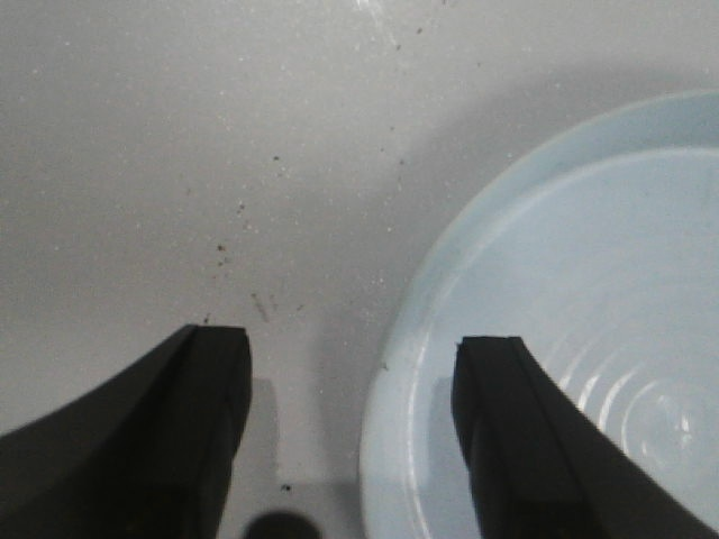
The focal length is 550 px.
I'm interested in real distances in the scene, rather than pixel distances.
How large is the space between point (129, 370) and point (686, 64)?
0.528ft

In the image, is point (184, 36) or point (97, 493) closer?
point (97, 493)

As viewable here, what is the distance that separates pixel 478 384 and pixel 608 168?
0.087m

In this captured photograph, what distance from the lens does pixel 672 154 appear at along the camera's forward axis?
15.5 centimetres

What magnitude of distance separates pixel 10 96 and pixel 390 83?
0.102 metres

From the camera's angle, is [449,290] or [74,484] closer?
[74,484]

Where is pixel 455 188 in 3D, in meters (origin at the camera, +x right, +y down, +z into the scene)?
(0.027, -0.016, 0.154)

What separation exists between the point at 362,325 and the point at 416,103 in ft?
0.208

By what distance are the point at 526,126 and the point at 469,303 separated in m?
0.052

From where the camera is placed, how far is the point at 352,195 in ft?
0.502

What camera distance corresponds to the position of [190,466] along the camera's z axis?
75mm

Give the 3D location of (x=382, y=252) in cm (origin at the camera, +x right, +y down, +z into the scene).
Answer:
(0.6, 0.2, 15.4)

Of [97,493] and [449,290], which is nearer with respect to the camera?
[97,493]

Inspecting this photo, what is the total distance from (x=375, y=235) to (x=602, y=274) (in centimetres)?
6.5

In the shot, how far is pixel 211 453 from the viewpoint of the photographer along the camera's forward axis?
0.265 feet

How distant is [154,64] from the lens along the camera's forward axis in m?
0.150

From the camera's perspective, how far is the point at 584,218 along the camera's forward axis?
6.08 inches

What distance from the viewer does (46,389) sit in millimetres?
152

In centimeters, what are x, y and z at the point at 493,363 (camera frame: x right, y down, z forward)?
(2.5, 2.2, 10.4)

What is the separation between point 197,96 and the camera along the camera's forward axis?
5.92 inches

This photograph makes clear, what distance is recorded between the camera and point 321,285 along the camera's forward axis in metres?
0.154
